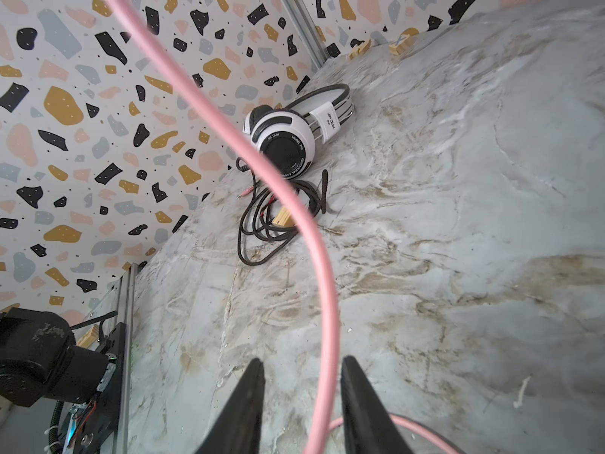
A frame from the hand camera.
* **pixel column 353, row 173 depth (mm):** 332
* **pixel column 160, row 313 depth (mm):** 425
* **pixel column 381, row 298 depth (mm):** 215
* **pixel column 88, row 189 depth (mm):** 569
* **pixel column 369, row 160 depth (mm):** 330
